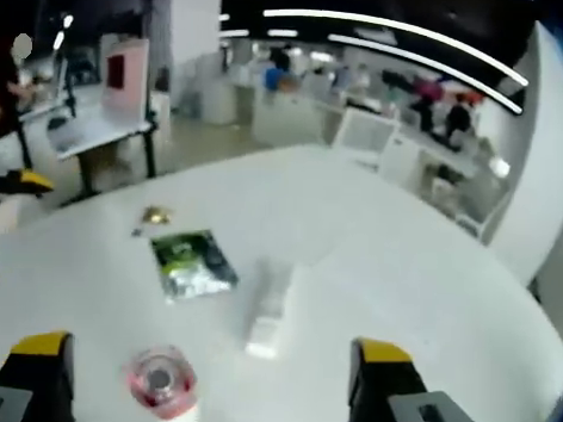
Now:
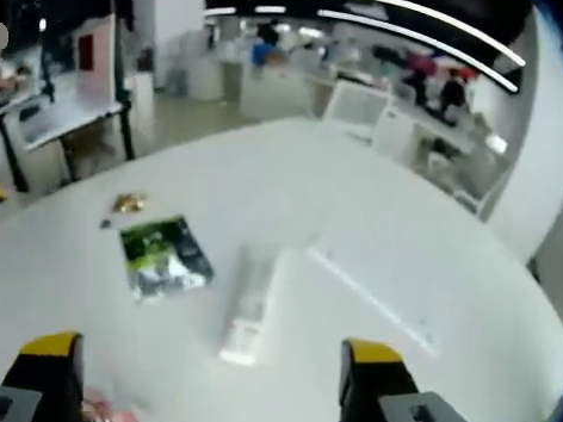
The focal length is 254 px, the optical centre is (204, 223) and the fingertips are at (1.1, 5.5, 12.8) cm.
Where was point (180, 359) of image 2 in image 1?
[209, 352]
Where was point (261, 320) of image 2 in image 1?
[280, 320]
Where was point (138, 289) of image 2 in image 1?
[171, 291]
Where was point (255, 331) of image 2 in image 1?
[276, 329]
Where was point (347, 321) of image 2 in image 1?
[355, 327]
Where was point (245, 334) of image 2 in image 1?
[267, 330]
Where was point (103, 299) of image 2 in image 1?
[136, 299]
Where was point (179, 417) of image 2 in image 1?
[208, 403]
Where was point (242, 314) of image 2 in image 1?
[264, 313]
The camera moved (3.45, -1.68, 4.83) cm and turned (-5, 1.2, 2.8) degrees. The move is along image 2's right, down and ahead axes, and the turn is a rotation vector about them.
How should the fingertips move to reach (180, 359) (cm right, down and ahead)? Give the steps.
Same point in image 1: (209, 352)
Lens distortion: significant, but it mostly cancels in the depth
Corrected for the turn = (209, 352) rotated by (5, -1.2, -2.8) degrees = (209, 325)
Parallax in y = 325 − 359 = -34 px
Pixels from centre = 325 − 223 = 102 px
Depth = (focal length × move down − pixels from centre × move ahead) ÷ parallax = (254 × (-1.68) − 102 × 4.83) ÷ (-34) = (-426.72 − 492.66) ÷ (-34) = -919.38 ÷ (-34) = 27.0 cm
Right of the camera ≈ -2.8 cm
Down from the camera ≈ 16.1 cm
Offset = (right, down, depth) − fingertips = (-2.8, 16.1, 27.0) − (1.1, 5.5, 12.8) = (-3.9, 10.6, 14.2) cm
Between the fingers? no
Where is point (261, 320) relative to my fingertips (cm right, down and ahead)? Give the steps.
Same point in image 1: (280, 320)
Lens distortion: too large to triangulate
Estimated depth ≈ 27.3 cm
Right of the camera ≈ 6.5 cm
Down from the camera ≈ 11.2 cm
Offset = (right, down, depth) − fingertips = (6.5, 11.2, 27.3) − (1.1, 5.5, 12.8) = (5.4, 5.7, 14.5) cm
Between the fingers? no
